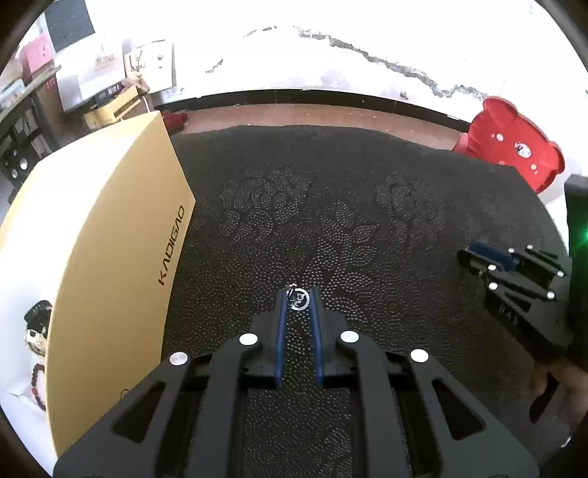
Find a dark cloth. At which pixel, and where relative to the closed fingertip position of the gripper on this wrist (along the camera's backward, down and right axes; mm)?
(331,221), offset (-80, -51, 35)

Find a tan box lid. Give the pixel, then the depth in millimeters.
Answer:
[110, 257], 94 millimeters

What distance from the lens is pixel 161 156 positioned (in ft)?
0.469

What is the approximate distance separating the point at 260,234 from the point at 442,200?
218mm

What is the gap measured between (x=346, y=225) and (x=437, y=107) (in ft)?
5.406

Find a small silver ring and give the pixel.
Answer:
(297, 300)

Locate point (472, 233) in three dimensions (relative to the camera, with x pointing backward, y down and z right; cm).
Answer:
(-20.6, -0.6, 20.9)

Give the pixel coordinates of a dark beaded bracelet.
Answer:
[34, 381]

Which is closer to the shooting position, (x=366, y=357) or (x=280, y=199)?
(x=366, y=357)

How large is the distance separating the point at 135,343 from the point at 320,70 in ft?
4.872

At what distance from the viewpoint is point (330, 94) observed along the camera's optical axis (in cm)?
121.6

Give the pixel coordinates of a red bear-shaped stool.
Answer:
[510,146]

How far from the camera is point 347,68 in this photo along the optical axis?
41.80 inches

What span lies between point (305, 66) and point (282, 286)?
1.397 m

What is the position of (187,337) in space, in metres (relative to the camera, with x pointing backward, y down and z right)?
(-0.150, 0.077, -0.084)

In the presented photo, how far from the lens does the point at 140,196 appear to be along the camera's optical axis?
12.3 cm

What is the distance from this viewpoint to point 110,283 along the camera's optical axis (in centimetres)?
9.2

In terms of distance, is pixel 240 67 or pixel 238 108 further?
pixel 238 108

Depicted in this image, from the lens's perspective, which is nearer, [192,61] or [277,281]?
[277,281]

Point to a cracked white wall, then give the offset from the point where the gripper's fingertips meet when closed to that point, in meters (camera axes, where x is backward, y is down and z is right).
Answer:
(331, 55), offset (-0.867, -1.116, 0.218)

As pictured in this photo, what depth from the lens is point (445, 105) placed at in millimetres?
1137

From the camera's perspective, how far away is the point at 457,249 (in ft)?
0.638

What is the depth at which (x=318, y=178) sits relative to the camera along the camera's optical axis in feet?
0.790
